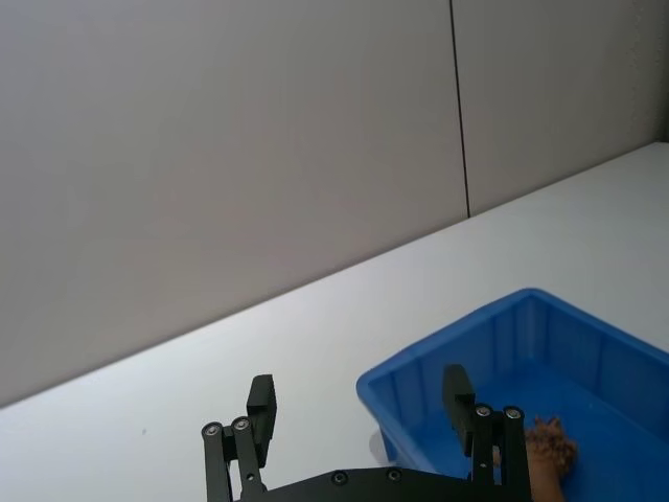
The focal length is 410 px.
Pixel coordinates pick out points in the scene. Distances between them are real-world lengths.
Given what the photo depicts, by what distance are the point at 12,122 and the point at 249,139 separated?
21.7 cm

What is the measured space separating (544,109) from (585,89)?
0.084 metres

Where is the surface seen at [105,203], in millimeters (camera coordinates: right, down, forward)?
(-238, -43, 421)

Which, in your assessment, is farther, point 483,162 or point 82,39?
point 483,162

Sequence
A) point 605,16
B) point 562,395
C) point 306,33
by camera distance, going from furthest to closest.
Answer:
point 605,16 → point 306,33 → point 562,395

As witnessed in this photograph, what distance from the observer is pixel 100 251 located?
434mm

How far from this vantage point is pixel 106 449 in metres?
0.362

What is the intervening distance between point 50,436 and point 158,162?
11.17 inches

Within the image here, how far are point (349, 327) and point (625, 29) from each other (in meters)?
0.618

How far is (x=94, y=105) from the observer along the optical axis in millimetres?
393

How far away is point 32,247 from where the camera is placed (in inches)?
15.97

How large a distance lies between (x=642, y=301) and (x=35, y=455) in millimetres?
591

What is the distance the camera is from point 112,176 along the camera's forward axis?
416 mm

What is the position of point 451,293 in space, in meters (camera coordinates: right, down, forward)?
(0.132, 0.056, 0.473)

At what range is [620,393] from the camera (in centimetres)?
29.0

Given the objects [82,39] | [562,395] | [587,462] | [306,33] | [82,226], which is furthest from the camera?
[306,33]

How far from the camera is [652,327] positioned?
371 mm

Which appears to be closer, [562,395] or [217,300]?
[562,395]

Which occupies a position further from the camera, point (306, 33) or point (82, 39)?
point (306, 33)

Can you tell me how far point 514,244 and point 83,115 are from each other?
0.514 m

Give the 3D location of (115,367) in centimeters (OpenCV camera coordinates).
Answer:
(-24.9, 13.8, 46.1)

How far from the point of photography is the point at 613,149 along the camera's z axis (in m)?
0.707

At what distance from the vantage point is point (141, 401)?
408mm
